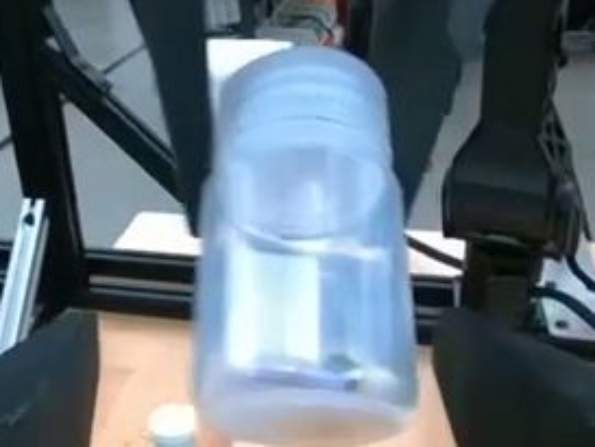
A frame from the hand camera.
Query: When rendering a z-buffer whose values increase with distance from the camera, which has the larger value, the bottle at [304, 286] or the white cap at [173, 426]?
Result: The white cap.
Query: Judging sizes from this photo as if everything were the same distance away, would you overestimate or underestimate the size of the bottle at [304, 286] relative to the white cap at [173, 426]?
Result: Overestimate.
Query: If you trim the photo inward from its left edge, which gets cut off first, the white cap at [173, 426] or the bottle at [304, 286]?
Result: The white cap.
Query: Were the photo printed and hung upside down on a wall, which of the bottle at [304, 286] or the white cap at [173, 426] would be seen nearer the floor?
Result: The bottle.
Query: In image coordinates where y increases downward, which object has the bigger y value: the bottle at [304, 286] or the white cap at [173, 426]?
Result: The white cap.
